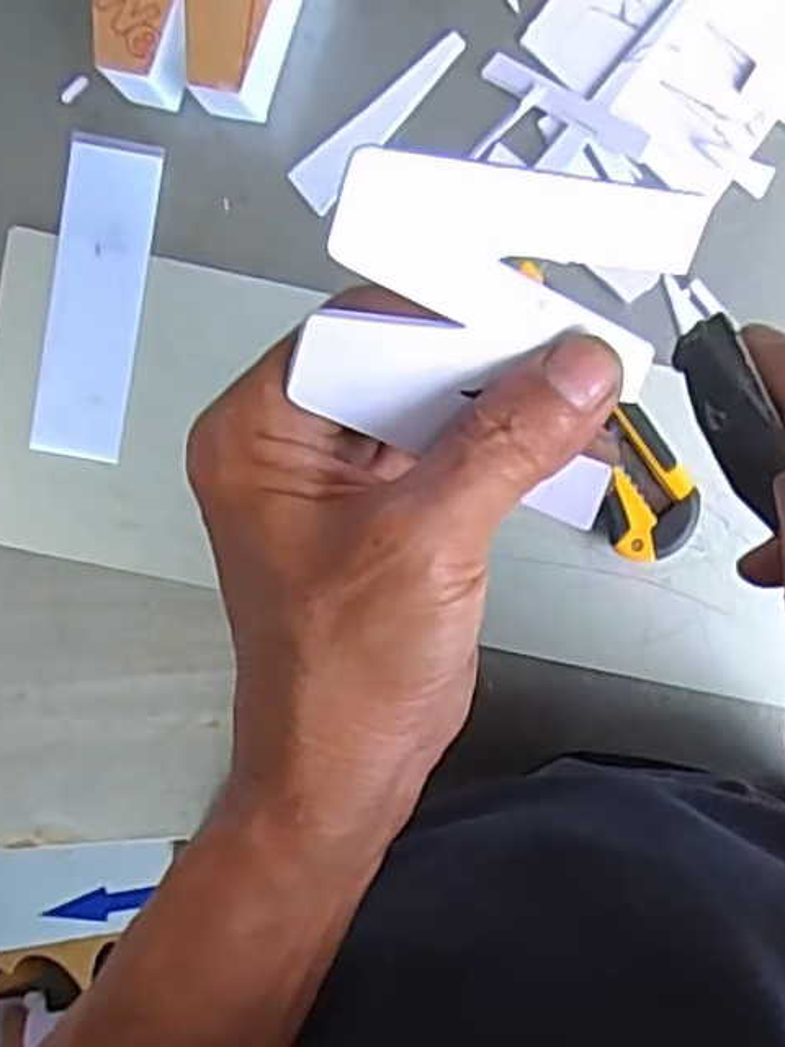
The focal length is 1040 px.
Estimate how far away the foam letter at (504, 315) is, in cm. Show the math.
Edge pixels: (307, 320), (649, 373)
Physical span ≈ 7.9 cm
Span in the image = √((649 - 307)² + (373 - 320)²) = 346 px
Depth = focal length × physical span / span in the image = 1040 × 7.9 / 346 = 23.7 cm
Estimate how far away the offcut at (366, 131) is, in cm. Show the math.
Edge pixels: (462, 38), (303, 199)
Physical span ≈ 9.8 cm
Span in the image = √((462 - 303)² + (199 - 38)²) = 226 px
Depth = focal length × physical span / span in the image = 1040 × 9.8 / 226 = 45.1 cm
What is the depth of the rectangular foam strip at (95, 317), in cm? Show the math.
Edge pixels: (119, 142), (70, 456)
Physical span ≈ 13.8 cm
Span in the image = √((119 - 70)² + (456 - 142)²) = 318 px
Depth = focal length × physical span / span in the image = 1040 × 13.8 / 318 = 45.1 cm
